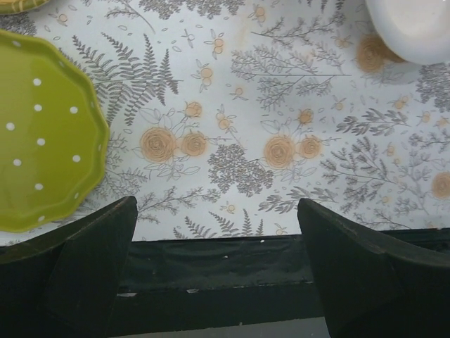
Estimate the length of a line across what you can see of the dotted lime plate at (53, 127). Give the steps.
Real size: about 17.1 cm
Opposite edges: (54, 47), (54, 220)
Apparent size = 220 - 47 = 173 px
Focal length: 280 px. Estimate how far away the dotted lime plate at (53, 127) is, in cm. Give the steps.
Distance = focal length * real size / apparent size = 280 * 17.1 / 173 = 27.7 cm
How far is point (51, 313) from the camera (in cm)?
7.5
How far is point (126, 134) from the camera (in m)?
0.307
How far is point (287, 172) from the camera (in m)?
0.349
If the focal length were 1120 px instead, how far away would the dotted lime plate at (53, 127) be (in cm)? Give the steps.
Distance = focal length * real size / apparent size = 1120 * 17.1 / 173 = 110.7 cm
